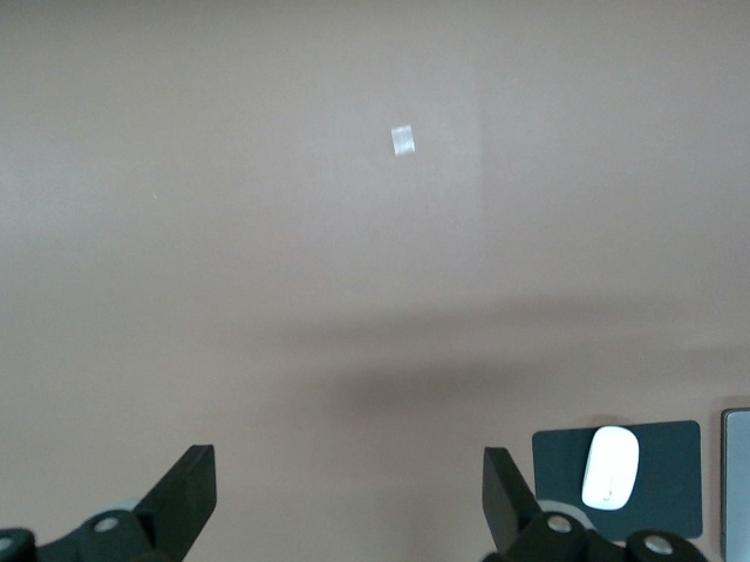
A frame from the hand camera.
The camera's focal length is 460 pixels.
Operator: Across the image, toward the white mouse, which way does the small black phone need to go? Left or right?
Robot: left
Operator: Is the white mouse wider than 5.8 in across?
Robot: no
